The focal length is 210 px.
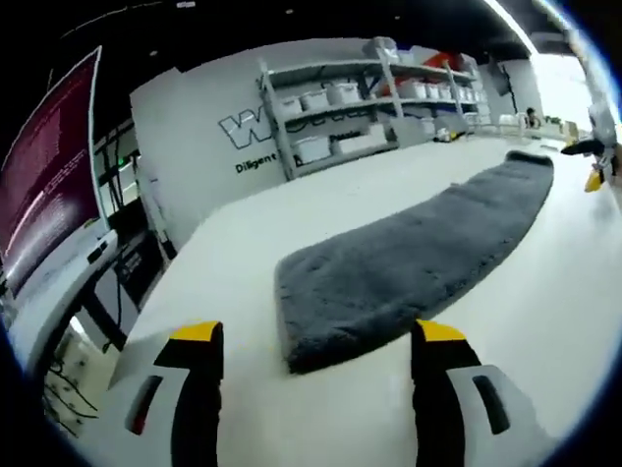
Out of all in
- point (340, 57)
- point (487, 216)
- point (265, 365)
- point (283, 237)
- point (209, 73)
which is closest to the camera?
point (265, 365)

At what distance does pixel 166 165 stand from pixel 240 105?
1169mm

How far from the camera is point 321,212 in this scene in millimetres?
398

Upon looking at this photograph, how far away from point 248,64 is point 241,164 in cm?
143.6

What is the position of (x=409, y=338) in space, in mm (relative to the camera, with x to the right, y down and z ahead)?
(66, 71, 117)

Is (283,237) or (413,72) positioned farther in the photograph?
(413,72)

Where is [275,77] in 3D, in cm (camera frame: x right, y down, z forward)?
(-40.6, -173.9, 182.6)

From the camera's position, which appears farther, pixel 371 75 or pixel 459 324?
pixel 371 75

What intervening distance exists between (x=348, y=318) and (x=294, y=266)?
10.9cm

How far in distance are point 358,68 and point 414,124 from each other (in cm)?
113.0

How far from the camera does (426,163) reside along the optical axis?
0.501 metres

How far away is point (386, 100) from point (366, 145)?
0.657 m

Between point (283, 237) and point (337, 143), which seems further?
point (337, 143)

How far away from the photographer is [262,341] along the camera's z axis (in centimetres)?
15.7

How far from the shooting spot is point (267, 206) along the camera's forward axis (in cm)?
60.0

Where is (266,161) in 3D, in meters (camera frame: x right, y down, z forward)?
(-0.558, -0.898, 2.474)

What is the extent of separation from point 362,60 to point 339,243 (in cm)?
273.8

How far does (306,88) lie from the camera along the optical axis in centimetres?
231.7

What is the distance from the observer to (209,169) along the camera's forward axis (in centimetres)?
223.9

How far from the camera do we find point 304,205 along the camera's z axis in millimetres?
482

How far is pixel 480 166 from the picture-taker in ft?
1.164

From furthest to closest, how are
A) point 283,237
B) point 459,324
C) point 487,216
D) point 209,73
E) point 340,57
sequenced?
point 340,57 > point 209,73 > point 283,237 > point 487,216 > point 459,324

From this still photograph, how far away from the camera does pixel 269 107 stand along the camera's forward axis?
2.171 metres
